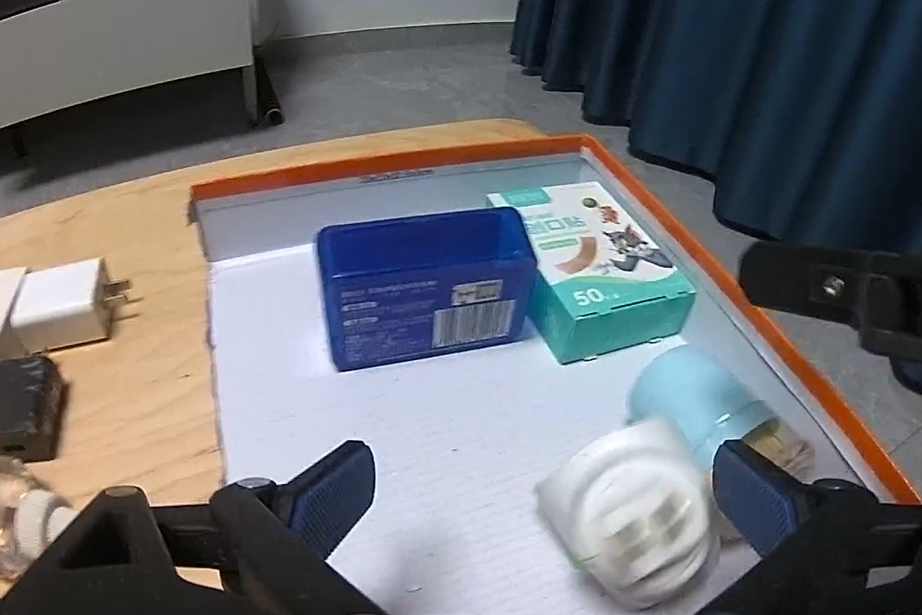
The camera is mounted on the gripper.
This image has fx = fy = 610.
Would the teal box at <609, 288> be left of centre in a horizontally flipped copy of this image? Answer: Yes.
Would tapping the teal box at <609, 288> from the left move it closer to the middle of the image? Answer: No.
